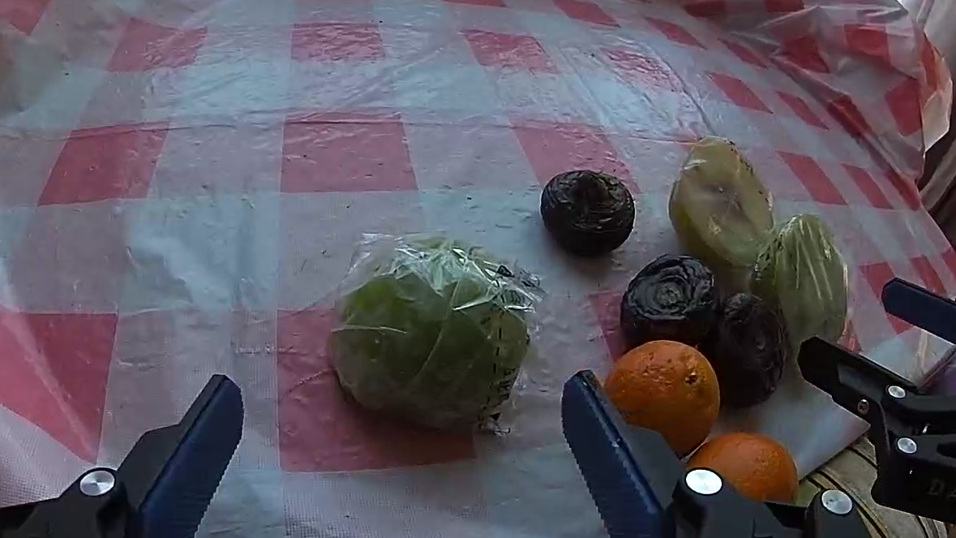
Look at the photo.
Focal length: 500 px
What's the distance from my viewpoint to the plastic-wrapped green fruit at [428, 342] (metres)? 0.126m
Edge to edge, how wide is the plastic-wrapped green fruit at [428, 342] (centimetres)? 5.4cm
